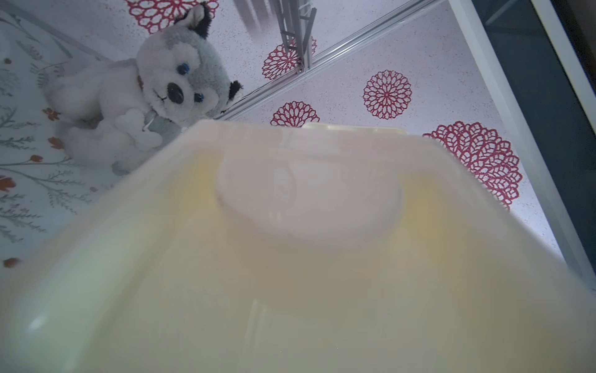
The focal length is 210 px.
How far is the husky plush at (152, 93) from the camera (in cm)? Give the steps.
Actual span ≈ 22.9 cm
Edges: (62, 141), (220, 58)
Span in the image = √((220 - 62)² + (141 - 58)²) = 178 px
Depth = focal length × actual span / span in the image = 210 × 22.9 / 178 = 27.0 cm
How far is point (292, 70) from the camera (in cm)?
81.3
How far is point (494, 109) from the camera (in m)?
0.733
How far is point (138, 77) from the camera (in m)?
0.278
